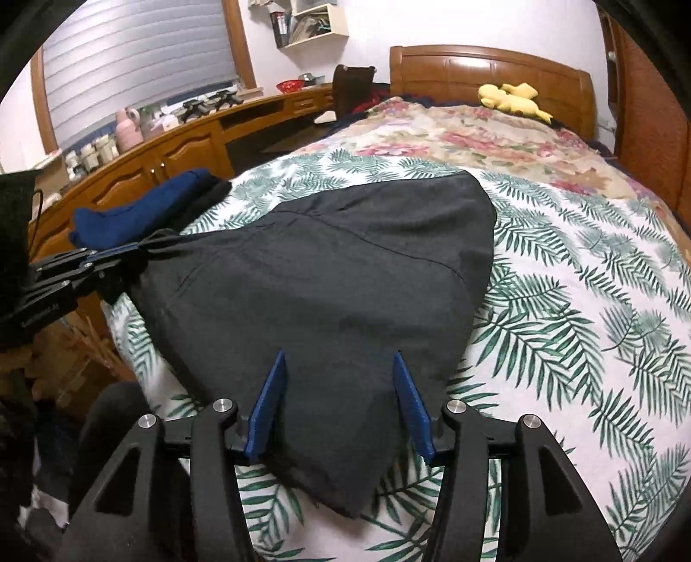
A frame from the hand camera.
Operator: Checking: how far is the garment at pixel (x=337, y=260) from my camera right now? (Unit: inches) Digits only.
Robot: 7.8
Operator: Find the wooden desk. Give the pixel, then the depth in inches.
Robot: (x=173, y=147), 36.4in
